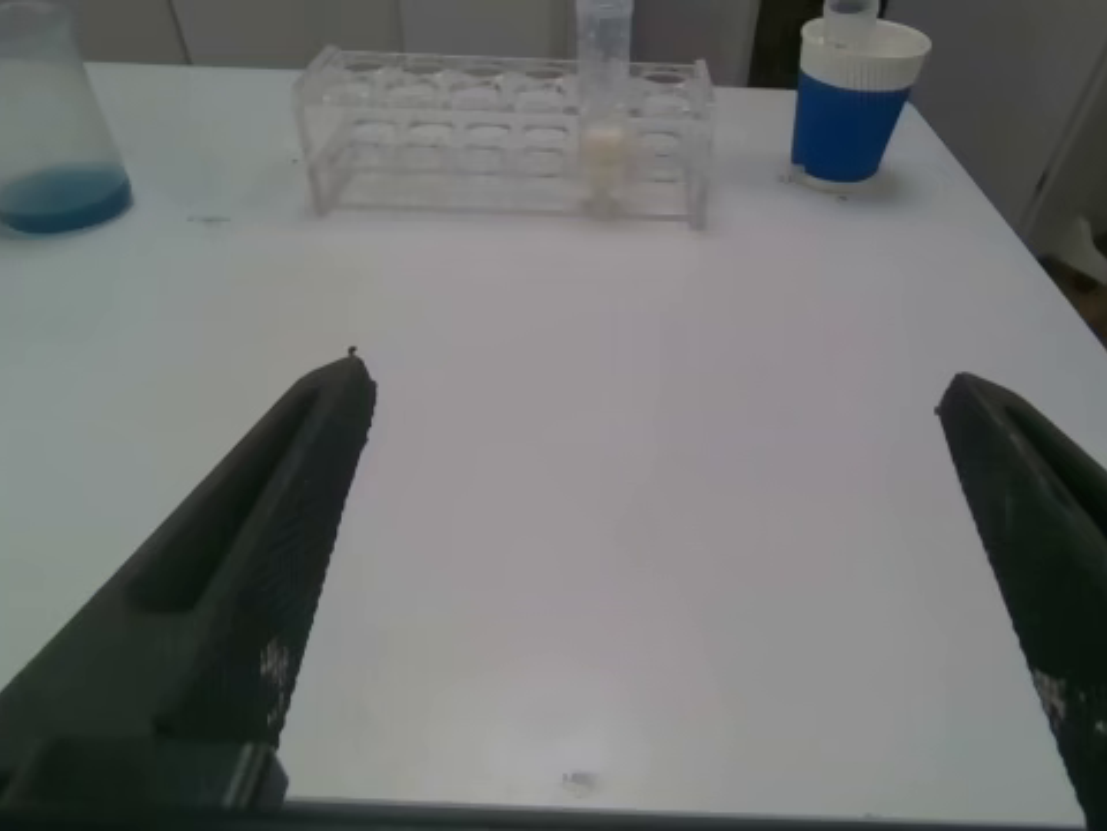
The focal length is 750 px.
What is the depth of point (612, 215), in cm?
46.1
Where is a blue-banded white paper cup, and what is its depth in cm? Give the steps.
Position in the image: (859, 81)
Opposite edges: (799, 99), (900, 109)
Apparent size = sqrt((900 - 799)^2 + (109 - 99)^2) = 101 px
Real size ≈ 6.1 cm
Distance from the camera = focal length * real size / apparent size = 750 * 6.1 / 101 = 45.3 cm
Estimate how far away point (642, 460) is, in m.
0.311
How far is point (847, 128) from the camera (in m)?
0.465
